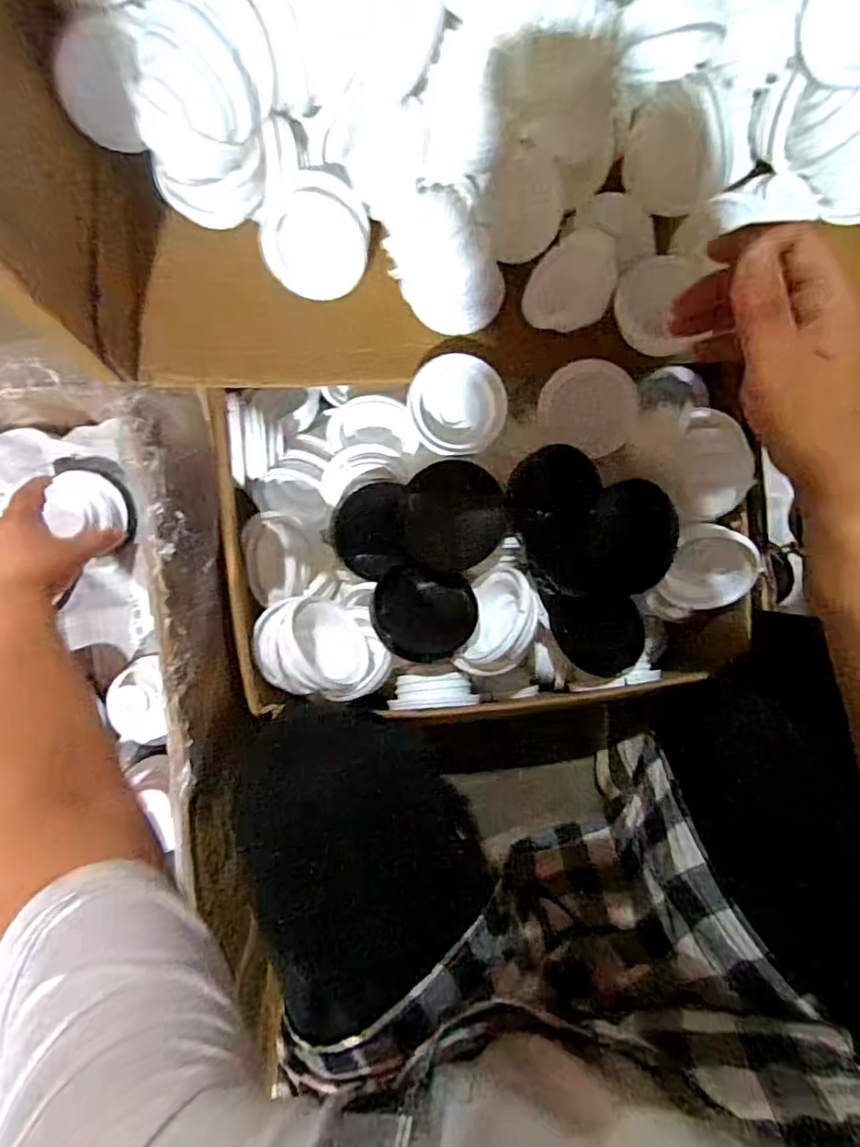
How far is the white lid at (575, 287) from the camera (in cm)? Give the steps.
Edge pixels: (571, 232), (571, 333)
Real span ≈ 8.4 cm
Span in the image = 333 − 232 = 101 px
Focal length ≈ 570 px
Depth = focal length × real span ÷ span in the image = 570 × 8.4 ÷ 101 = 47.4 cm
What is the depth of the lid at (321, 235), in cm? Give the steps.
Edge pixels: (316, 167), (316, 302)
Real span ≈ 10.7 cm
Span in the image = 302 − 167 = 135 px
Depth = focal length × real span ÷ span in the image = 570 × 10.7 ÷ 135 = 45.2 cm
